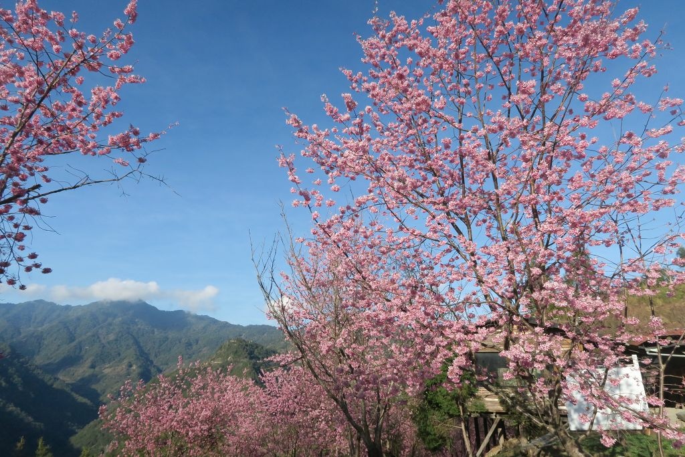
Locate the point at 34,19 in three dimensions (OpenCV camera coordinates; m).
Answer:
(-5.26, -3.56, 6.50)

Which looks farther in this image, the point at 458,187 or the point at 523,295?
the point at 458,187

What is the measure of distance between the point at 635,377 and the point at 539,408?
30.7 feet

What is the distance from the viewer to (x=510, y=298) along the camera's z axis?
7.05 m

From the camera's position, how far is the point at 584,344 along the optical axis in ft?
24.8

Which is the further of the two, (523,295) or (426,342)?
(426,342)

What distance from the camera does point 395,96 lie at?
9102 millimetres

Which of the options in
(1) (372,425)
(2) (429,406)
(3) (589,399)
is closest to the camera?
(3) (589,399)

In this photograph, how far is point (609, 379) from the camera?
28.0 ft

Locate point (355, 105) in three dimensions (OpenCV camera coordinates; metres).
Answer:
(0.31, -2.90, 8.98)

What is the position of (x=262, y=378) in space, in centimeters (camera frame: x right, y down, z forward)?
(-488, 916, 2328)

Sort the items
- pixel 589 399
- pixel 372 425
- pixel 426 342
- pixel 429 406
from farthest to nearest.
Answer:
pixel 429 406 → pixel 372 425 → pixel 426 342 → pixel 589 399

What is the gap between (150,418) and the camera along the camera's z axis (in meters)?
21.3

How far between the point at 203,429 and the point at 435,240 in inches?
757

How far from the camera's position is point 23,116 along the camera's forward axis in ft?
19.4

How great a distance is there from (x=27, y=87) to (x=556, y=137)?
31.7 feet

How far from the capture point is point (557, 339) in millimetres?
6867

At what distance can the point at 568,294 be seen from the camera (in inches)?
259

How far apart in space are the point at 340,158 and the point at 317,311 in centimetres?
532

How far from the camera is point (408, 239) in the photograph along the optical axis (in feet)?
28.0

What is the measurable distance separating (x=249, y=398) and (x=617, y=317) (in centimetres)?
2313

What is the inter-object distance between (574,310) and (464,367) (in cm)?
234
